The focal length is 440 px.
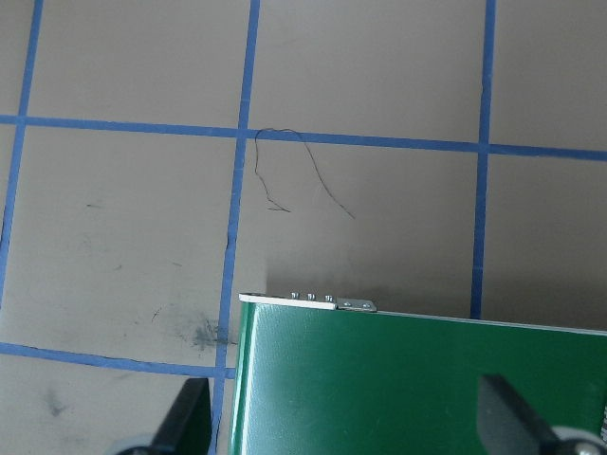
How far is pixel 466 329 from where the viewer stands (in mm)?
355

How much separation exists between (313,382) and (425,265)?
0.157 m

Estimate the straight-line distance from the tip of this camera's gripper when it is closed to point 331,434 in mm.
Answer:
224

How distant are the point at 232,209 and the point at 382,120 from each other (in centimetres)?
17.6

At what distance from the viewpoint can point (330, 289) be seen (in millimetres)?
431

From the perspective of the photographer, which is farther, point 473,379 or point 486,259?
point 486,259

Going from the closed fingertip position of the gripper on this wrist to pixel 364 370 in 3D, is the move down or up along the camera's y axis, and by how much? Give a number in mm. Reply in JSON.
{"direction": "down", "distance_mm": 59}

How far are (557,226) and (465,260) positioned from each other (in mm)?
94

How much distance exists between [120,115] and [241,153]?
136mm

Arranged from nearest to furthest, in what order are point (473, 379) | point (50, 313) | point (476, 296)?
point (473, 379) → point (476, 296) → point (50, 313)

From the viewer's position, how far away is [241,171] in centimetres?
44.7

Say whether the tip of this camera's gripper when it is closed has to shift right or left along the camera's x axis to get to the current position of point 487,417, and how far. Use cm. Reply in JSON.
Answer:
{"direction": "right", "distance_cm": 4.5}

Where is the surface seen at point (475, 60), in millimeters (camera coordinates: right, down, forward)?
(169, -167, 440)

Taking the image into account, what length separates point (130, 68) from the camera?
1.523ft

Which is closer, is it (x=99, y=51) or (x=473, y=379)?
(x=473, y=379)

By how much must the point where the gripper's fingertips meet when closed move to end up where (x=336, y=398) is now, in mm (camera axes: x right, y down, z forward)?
(11, 82, 197)

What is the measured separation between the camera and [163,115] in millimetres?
457

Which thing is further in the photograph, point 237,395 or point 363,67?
point 363,67

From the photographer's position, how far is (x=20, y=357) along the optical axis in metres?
0.446

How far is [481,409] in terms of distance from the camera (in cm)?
14.4

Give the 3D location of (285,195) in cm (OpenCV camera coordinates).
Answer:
(-2.3, -3.1, 44.2)

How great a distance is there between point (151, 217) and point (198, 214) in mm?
50

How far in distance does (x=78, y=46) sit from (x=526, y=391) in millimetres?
545

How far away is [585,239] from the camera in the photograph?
0.418 meters

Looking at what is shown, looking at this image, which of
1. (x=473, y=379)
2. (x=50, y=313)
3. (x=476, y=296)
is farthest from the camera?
(x=50, y=313)

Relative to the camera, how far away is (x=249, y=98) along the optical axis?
0.453m

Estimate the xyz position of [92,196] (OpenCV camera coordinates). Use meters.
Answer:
(-0.224, -0.031, 0.455)
